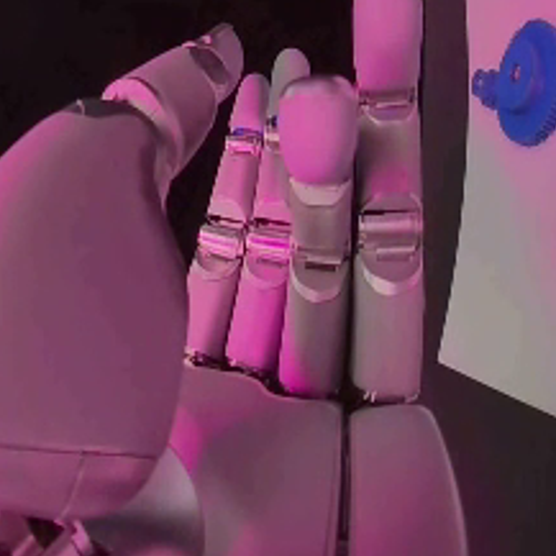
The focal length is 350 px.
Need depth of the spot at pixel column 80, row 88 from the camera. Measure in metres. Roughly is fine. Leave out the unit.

0.50

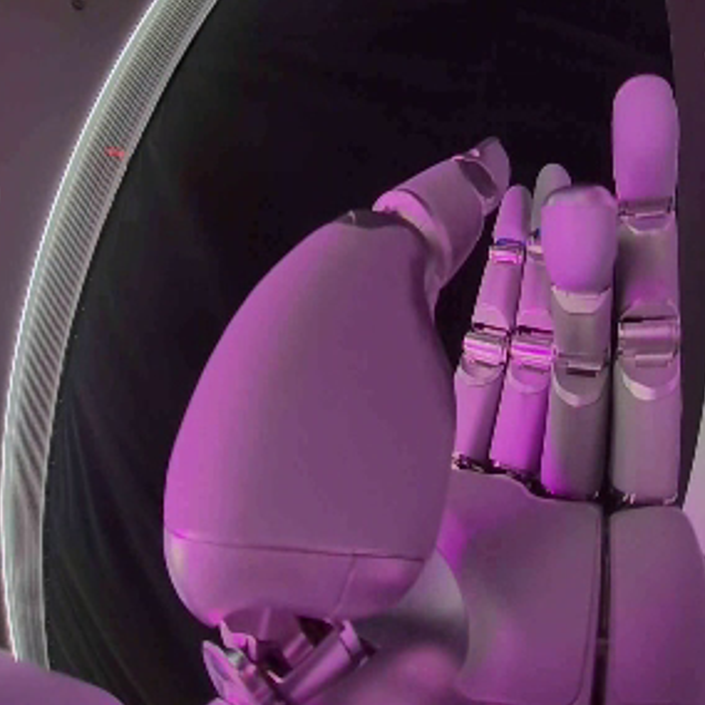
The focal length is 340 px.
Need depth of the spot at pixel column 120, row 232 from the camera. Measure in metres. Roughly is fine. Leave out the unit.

1.07

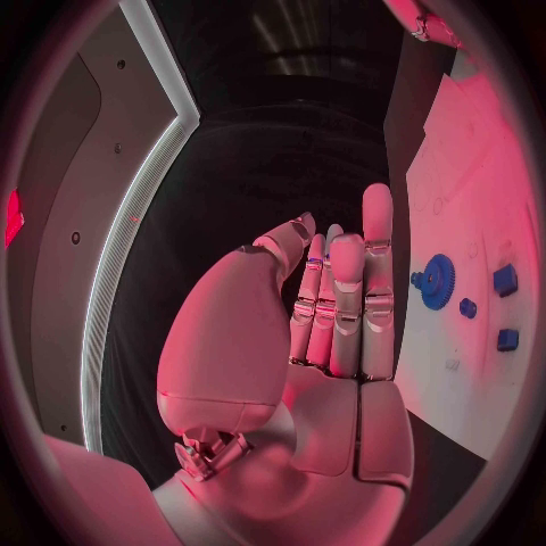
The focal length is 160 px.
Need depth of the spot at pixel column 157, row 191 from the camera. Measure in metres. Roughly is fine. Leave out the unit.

1.06

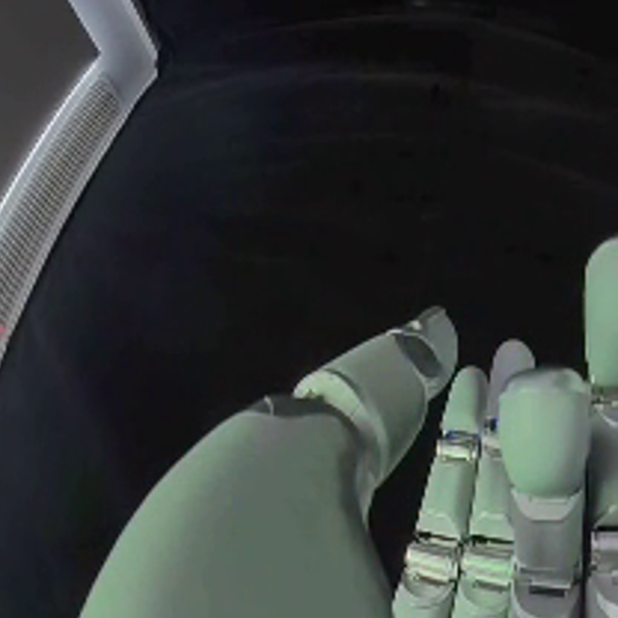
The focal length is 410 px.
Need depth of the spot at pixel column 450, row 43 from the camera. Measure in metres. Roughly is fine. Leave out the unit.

0.98

